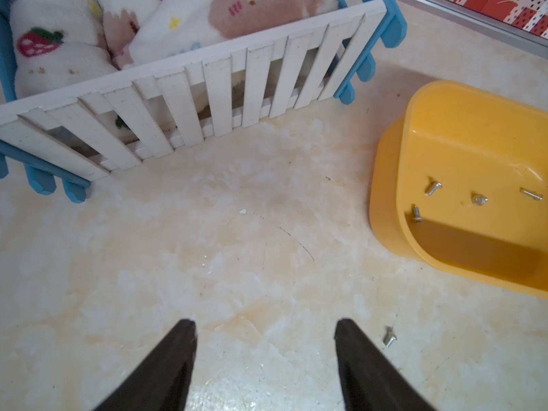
what's the in-plane offset to the crib from the tool tip's line
In cm, please. Answer: Approximately 14.6 cm to the left and 6.3 cm up.
Teleop question: on the wrist feed, do I drive up or down to aim at the shallow yellow plastic storage box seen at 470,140? Answer: Go up.
How far across, left or right, is the shallow yellow plastic storage box from the jaws, in cm? Answer: 24.2 cm to the right, more or less.
From the tips of the fingers, how far is it to the screw seen at 436,184, in cm? Answer: The gap is 26.0 cm.
How far ahead of your fingertips is the shallow yellow plastic storage box, counting only the way the gripper faces, in cm? Answer: I'd say 20.8 cm.
